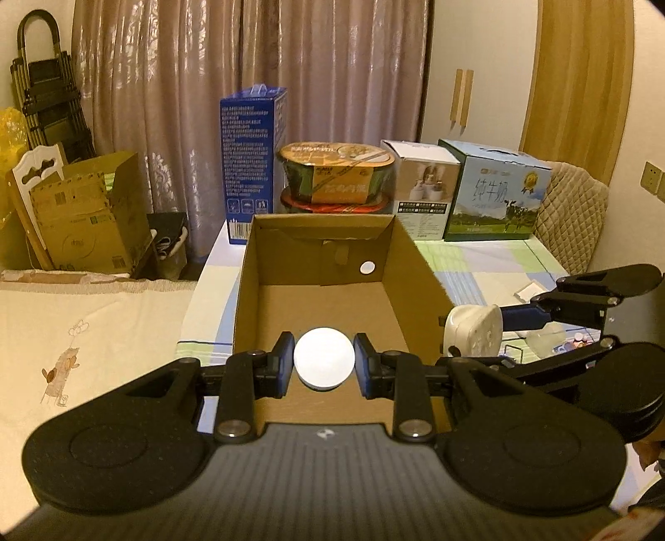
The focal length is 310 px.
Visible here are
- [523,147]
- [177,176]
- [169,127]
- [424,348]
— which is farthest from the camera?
[177,176]

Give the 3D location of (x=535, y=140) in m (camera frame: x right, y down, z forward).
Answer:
(0.590, -0.345, 0.672)

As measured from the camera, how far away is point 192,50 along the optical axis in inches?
44.23

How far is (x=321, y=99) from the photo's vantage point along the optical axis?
1340mm

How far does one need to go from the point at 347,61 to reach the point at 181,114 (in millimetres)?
850

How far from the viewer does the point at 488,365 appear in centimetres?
14.4

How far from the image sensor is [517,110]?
67.5 cm

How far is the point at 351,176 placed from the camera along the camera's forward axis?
0.51m

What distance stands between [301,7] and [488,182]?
4.044 ft

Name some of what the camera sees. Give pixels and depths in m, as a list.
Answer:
- checked-cloth table [491,266]: 0.584 m
- open cardboard box [420,266]: 0.372 m

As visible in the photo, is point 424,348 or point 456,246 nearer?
point 424,348

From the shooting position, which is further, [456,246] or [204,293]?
[456,246]

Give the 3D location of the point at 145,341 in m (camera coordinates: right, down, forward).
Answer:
(-0.469, 0.205, 0.693)

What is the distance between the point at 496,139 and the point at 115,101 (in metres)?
1.75

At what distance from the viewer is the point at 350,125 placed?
55.70 inches

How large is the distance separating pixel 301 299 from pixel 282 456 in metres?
0.43

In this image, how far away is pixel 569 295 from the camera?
0.15m

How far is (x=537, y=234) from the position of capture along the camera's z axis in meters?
0.76
